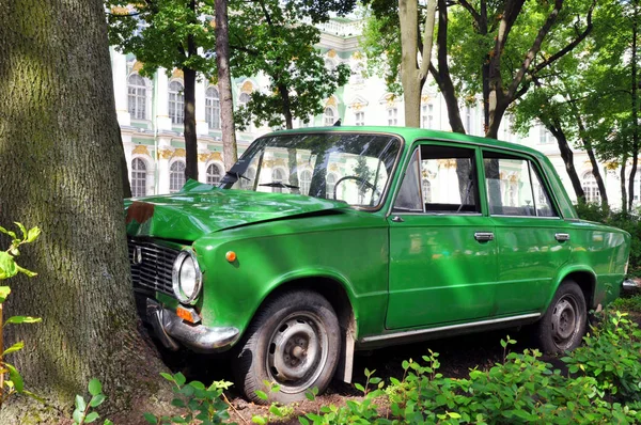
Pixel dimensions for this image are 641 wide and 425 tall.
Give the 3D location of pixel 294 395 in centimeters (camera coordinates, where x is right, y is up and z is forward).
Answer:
(-16, -113, 435)

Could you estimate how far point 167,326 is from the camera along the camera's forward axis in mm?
4133

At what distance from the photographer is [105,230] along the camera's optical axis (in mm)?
3662

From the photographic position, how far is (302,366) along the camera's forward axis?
442 cm

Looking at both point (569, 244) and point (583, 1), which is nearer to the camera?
point (569, 244)

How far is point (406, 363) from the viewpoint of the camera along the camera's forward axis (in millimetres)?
3900

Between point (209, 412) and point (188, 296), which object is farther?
point (188, 296)

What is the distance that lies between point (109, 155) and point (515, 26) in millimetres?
29071

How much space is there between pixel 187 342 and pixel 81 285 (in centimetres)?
76

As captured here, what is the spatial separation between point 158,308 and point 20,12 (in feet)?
5.96

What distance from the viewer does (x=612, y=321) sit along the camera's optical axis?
5559mm

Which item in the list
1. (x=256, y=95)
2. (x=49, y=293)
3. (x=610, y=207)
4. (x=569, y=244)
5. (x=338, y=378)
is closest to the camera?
(x=49, y=293)

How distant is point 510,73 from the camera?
96.0 feet

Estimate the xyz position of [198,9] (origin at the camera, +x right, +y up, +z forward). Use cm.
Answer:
(-401, 668, 2320)

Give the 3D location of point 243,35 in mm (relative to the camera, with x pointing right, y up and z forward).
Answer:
(-2685, 6130, 24516)

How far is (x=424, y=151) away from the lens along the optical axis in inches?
219

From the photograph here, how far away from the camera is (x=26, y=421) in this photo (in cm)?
328

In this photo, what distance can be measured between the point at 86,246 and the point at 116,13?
21.5 meters

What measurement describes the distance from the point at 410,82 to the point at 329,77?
15614 millimetres

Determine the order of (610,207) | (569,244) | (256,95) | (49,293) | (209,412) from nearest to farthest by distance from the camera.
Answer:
(209,412) < (49,293) < (569,244) < (610,207) < (256,95)

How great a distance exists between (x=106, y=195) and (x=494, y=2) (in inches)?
816

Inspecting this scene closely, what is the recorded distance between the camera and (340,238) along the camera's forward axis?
14.8 feet

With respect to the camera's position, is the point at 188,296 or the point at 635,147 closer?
the point at 188,296
